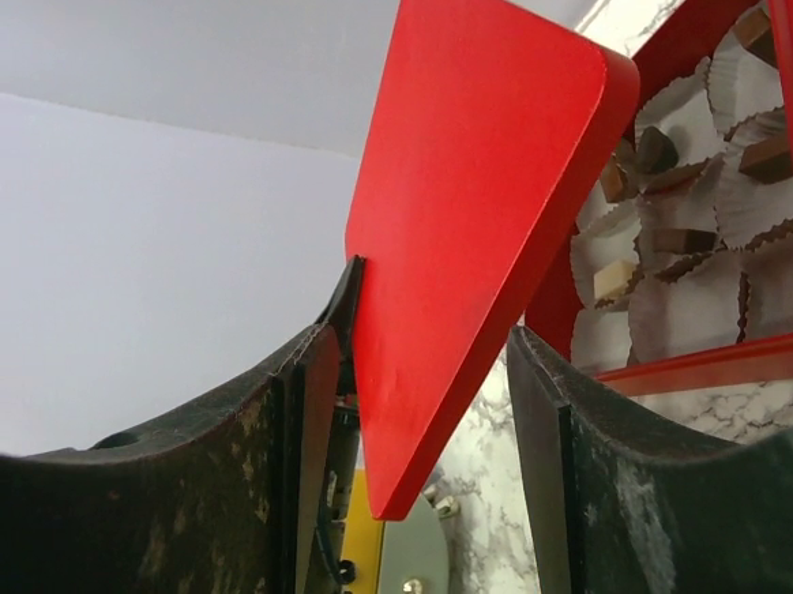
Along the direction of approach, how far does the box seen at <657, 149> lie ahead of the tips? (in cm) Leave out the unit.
21.8
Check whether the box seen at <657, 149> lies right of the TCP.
yes
